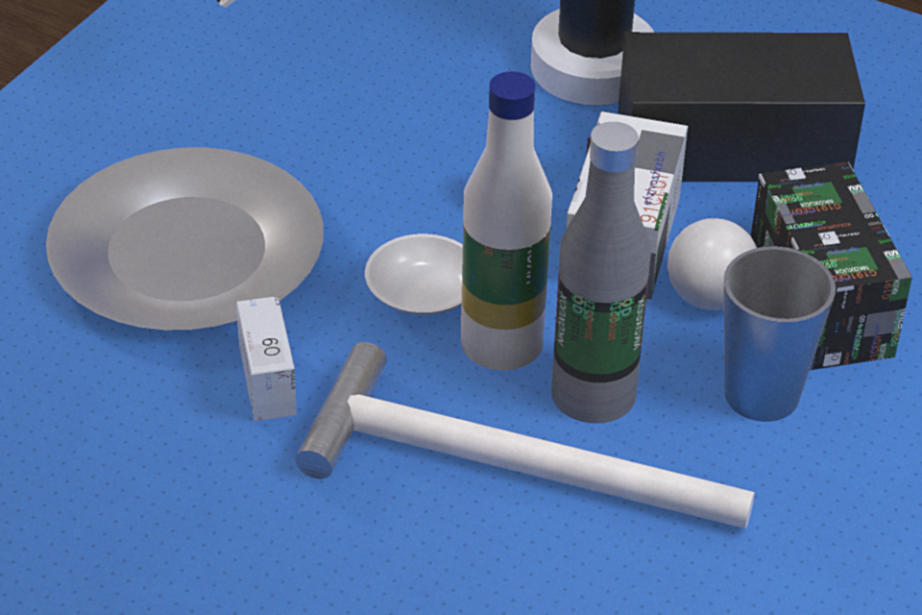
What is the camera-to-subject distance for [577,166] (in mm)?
1711

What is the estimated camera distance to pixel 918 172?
1.712 m

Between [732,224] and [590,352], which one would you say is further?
[732,224]

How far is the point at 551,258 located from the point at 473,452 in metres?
0.223

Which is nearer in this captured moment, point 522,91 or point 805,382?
point 522,91

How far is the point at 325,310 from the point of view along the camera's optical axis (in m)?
1.586

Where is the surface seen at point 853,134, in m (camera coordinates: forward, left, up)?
(1.667, -0.302, 0.133)

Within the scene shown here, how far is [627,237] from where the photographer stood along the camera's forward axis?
140.5 centimetres

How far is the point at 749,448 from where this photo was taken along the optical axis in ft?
4.896

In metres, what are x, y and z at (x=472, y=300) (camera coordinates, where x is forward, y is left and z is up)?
(1.512, -0.008, 0.005)

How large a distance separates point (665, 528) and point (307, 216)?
0.386m

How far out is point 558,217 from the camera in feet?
5.465

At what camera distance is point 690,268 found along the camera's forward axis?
61.14 inches

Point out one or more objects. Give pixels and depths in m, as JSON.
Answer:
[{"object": "hammer", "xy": [498, 448], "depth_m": 1.458}]

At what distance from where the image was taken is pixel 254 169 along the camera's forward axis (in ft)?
5.507

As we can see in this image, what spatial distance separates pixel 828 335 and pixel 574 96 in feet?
1.128

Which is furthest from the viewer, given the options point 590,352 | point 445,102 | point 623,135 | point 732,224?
point 445,102

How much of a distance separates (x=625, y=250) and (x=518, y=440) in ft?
0.501
